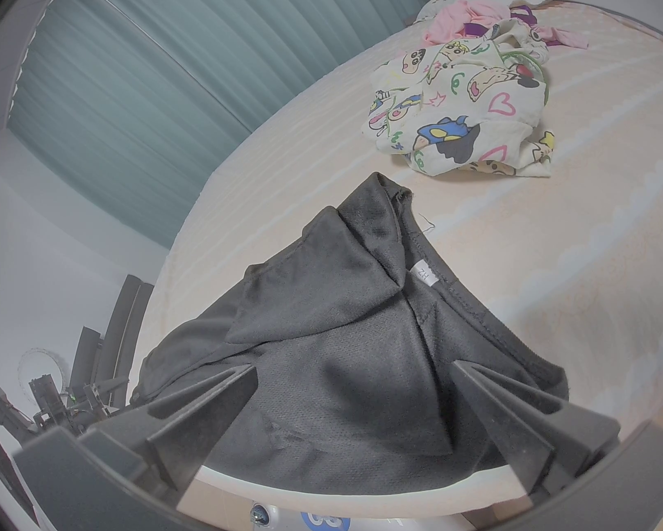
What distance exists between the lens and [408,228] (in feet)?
0.509

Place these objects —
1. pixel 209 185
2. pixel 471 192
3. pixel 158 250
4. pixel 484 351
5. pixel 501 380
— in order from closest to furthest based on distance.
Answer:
pixel 501 380 → pixel 484 351 → pixel 471 192 → pixel 209 185 → pixel 158 250

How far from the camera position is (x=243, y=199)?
18.18 inches

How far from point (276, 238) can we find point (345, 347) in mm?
190

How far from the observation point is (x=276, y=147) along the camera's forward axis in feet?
1.711

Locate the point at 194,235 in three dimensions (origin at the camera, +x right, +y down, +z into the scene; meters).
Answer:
(-0.456, -0.095, 0.640)

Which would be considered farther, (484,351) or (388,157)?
(388,157)

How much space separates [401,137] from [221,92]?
1.641 meters

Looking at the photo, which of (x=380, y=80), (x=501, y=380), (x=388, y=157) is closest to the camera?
(x=501, y=380)

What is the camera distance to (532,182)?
110 millimetres

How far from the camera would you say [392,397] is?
0.096 meters

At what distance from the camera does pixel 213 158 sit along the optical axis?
151.2cm

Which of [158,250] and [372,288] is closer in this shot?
[372,288]

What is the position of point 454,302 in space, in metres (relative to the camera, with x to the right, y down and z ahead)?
(0.071, 0.022, 0.111)

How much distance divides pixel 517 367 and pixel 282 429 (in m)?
0.143

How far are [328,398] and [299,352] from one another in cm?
4.2

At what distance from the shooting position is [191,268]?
19.02 inches

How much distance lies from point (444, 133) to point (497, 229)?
0.274ft

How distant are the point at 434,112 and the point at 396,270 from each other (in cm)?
14.4

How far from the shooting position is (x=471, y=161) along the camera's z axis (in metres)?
0.119

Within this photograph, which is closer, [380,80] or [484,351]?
[484,351]

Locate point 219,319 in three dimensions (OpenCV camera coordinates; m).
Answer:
(-0.145, 0.069, 0.253)

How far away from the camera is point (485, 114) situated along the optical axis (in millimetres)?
102
